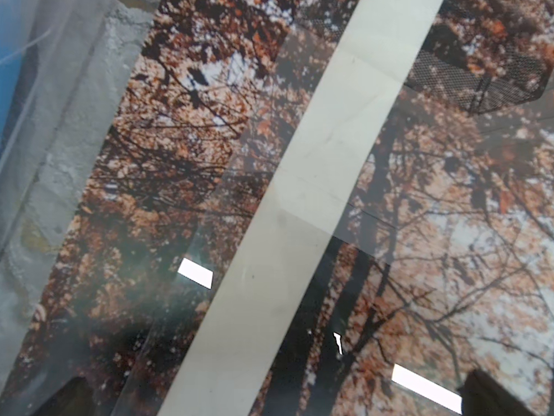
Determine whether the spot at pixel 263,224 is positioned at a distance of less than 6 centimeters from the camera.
No.
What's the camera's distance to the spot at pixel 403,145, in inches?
Maybe 4.9 inches.
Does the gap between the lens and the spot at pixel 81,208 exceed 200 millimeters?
No.
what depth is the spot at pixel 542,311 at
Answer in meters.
0.127 meters.
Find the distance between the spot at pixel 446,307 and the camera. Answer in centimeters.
The camera is 12.5 centimeters from the spot at pixel 446,307.
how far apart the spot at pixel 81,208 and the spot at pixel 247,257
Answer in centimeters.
Around 5.3 centimeters.
